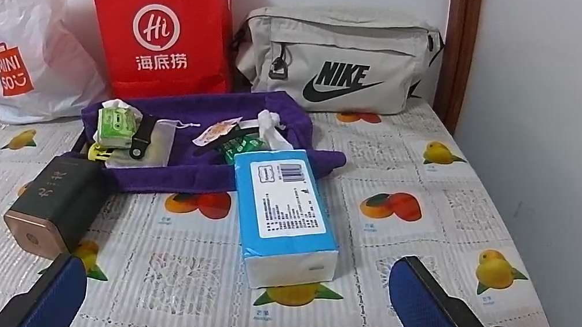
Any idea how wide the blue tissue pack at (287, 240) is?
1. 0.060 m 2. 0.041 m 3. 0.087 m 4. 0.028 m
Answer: 3. 0.087 m
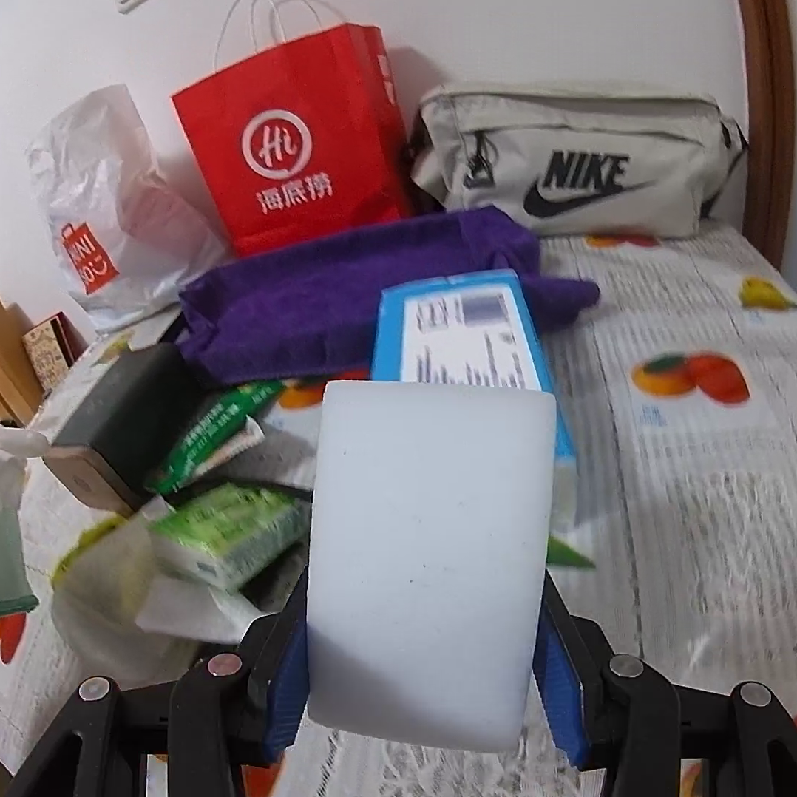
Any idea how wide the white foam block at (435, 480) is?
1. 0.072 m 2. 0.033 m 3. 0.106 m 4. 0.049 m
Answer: 4. 0.049 m
